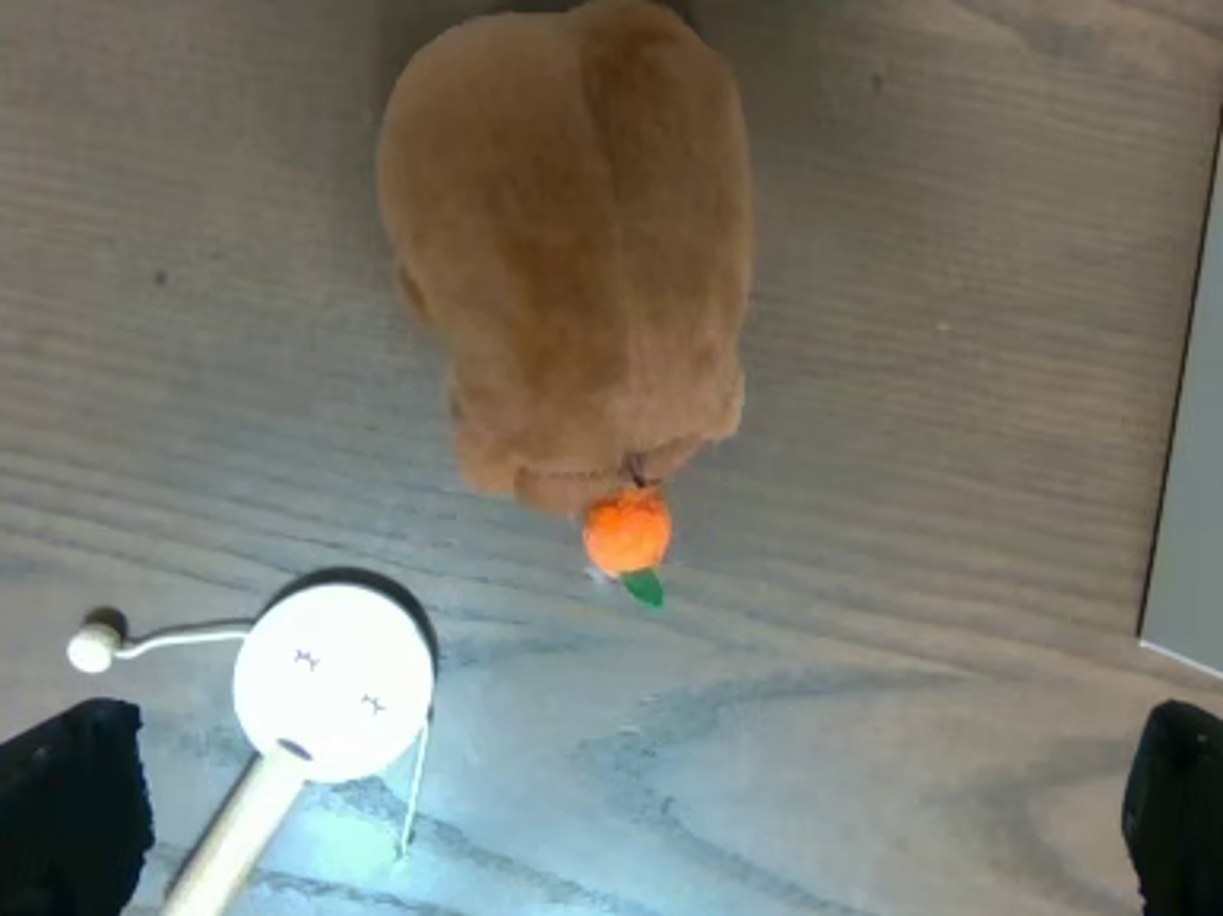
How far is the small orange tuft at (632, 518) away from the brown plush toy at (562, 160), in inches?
Approx. 3.3in.
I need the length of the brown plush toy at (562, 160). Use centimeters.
Approx. 12.3cm.
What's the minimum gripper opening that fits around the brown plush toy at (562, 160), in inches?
Approx. 2.8in.
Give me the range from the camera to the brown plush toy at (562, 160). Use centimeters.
Approx. 19.6cm.
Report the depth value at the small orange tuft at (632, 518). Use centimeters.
Approx. 23.4cm.
